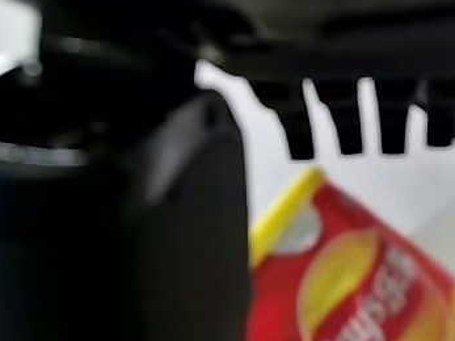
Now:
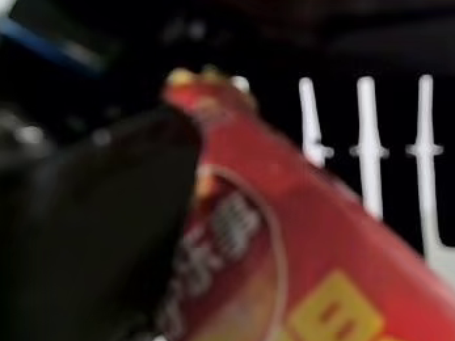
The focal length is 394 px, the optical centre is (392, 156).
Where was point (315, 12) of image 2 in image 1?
on the gripper
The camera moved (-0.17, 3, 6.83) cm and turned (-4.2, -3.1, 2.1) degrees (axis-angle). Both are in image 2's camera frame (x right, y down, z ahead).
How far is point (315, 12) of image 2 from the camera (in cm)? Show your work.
Same point in image 1: it moves with the camera, so can't triangulate
Estimated depth: about 6.4 cm
